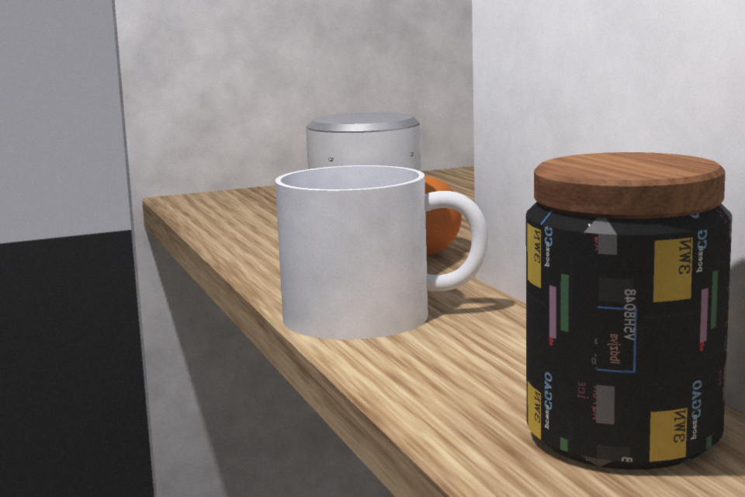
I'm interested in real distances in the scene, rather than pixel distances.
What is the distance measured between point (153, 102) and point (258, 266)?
0.342m

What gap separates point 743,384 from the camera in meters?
0.495

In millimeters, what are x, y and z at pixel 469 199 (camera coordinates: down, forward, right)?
(-28, 642, 56)

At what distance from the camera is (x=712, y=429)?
447 millimetres

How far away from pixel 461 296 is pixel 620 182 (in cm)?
29.2

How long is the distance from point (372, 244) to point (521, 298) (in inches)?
4.84

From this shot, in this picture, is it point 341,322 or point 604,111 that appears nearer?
point 604,111

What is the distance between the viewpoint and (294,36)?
1108mm

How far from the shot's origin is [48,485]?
2383mm

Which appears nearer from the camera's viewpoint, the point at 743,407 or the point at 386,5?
the point at 743,407

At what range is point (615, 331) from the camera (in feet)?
1.398

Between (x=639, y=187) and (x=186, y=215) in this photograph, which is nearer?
(x=639, y=187)

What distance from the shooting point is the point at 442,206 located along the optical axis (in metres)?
0.643

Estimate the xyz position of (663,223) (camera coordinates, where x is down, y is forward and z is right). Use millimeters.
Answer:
(-10, 418, 110)

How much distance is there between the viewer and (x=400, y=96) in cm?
116.2

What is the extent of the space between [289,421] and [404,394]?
67.5cm

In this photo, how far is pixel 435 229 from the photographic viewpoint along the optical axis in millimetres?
781

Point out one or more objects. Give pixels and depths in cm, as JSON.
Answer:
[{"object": "jar", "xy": [627, 307], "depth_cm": 42.3}]
